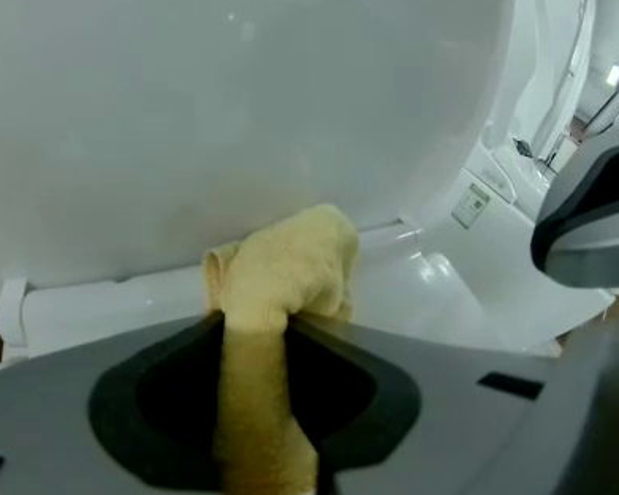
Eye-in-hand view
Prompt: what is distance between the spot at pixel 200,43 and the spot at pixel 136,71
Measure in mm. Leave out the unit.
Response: 21

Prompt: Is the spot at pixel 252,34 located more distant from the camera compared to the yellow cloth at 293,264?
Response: Nope

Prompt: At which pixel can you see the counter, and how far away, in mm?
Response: Can't see any counter

